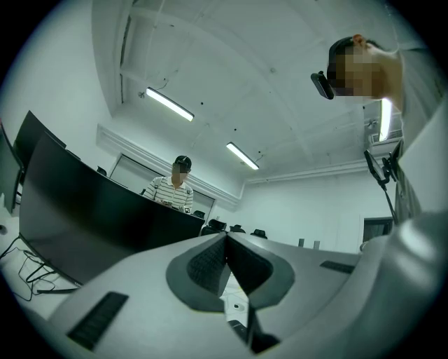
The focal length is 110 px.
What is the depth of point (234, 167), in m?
4.229
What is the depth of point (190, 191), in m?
1.155
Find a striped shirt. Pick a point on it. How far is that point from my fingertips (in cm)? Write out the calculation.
Where the fingertips would meet: at (231, 228), depth ~ 11.0 cm
Striped shirt: at (179, 197), depth ~ 103.1 cm
Ahead = object depth - fingertip depth = 103.1 - 11.0 = 92.1 cm
Right of the fingertips ~ -47.1 cm
Down from the fingertips ~ 12.9 cm
Total distance = sqrt(ahead**2 + right**2 + down**2) = sqrt(92.1**2 + (-47.1)**2 + 12.9**2) = 104.2 cm
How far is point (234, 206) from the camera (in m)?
4.330
